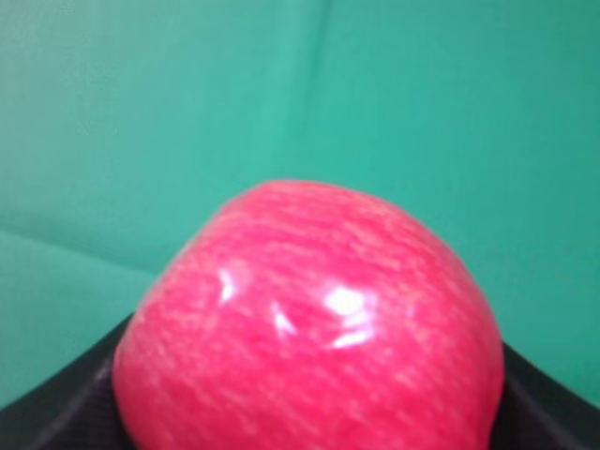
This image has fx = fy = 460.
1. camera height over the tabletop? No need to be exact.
19 centimetres
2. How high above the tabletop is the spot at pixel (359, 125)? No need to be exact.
0 centimetres
